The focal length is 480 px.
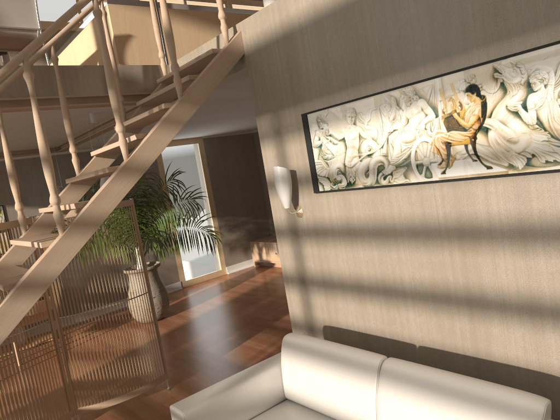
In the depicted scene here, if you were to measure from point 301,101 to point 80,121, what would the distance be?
2.90 metres

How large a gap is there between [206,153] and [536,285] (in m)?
6.77

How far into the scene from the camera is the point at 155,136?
2859mm

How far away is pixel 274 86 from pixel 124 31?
2586 mm

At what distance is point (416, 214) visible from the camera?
8.06 feet

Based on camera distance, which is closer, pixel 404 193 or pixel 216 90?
pixel 404 193

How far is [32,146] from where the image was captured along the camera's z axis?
6.27 meters

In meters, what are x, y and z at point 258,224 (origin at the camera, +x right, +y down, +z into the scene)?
(-0.39, 0.27, 8.92)

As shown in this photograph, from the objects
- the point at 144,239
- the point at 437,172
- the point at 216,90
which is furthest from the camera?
the point at 144,239

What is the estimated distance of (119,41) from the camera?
16.0 ft

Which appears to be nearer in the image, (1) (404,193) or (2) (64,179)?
(1) (404,193)

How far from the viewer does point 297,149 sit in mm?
3058

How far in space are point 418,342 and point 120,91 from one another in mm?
2768

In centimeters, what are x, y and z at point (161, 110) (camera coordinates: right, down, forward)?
(-75, -63, 306)

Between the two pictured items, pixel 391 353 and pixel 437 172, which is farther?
pixel 391 353

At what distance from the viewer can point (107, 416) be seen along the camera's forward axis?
12.5 feet

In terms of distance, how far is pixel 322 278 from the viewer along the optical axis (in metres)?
3.10

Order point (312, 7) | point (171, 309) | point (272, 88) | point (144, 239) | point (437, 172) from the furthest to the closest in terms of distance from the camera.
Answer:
point (171, 309) → point (144, 239) → point (272, 88) → point (312, 7) → point (437, 172)

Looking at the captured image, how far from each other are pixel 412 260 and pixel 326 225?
0.63 meters

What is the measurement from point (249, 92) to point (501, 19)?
2700mm

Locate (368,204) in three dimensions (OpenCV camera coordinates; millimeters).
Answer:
(492, -32, 2687)

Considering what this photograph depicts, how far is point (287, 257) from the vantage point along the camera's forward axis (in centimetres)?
335

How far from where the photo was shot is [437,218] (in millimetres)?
2366
